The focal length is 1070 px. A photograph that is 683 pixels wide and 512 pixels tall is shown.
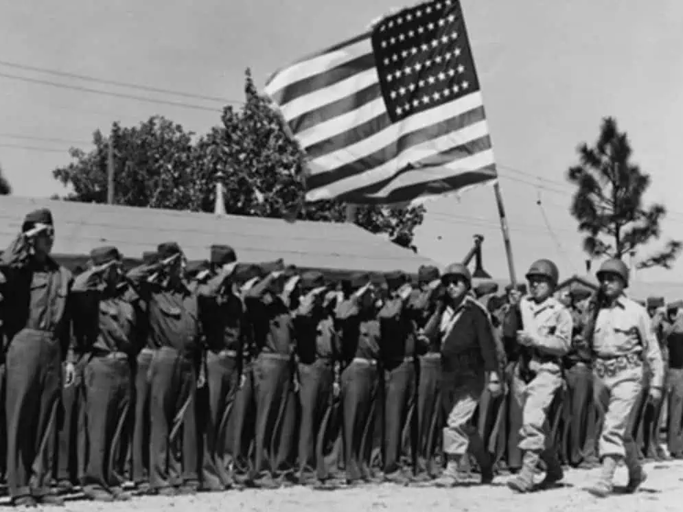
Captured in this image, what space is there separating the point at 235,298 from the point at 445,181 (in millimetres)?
2535

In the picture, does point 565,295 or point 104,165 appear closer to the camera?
point 565,295

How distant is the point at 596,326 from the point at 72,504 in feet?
15.0

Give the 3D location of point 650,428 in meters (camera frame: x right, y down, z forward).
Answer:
(3.86, 2.16, 13.53)

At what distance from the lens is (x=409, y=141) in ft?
34.4

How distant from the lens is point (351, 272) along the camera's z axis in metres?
15.8

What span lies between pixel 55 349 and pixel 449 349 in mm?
3363

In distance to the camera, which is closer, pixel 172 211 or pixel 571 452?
pixel 571 452

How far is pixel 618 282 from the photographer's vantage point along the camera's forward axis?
924 centimetres

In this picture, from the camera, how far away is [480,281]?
14094 mm

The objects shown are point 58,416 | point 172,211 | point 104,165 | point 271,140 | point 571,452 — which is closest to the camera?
point 58,416

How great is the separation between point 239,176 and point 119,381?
2156 centimetres

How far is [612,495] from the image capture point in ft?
28.9

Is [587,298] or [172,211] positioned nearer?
[587,298]

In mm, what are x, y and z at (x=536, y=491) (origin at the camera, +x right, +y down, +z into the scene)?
(1632, 1976, 9036)

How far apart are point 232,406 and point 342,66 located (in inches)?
143

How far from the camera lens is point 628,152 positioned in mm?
33577

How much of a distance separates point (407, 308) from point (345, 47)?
2.65 meters

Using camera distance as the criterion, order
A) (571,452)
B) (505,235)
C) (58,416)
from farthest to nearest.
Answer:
(571,452) > (505,235) > (58,416)

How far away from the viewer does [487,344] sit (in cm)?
901

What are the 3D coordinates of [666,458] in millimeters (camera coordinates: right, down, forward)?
(4051, 2528, 13498)

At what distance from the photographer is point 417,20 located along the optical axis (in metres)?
10.6

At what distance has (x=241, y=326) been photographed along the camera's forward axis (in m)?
9.19
